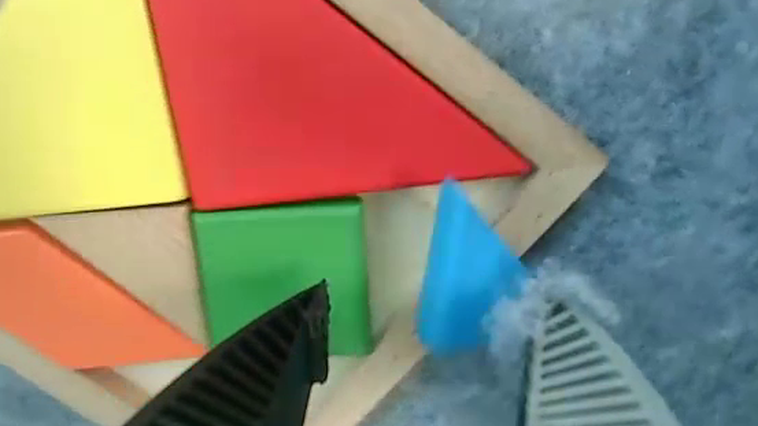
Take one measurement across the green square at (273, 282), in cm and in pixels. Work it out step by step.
True span: about 3.7 cm
Endpoints: (200, 287), (367, 276)
Apparent span = sqrt((367 - 200)^2 + (287 - 276)^2) = 167 px
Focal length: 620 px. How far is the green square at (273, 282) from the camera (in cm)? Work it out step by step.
Depth = focal length * true span / apparent span = 620 * 3.7 / 167 = 13.7 cm
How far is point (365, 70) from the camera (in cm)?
11.8
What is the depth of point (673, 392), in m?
0.145
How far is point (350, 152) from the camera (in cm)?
12.3
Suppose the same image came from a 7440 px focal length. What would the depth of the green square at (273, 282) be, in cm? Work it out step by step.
Depth = focal length * true span / apparent span = 7440 * 3.7 / 167 = 164.8 cm
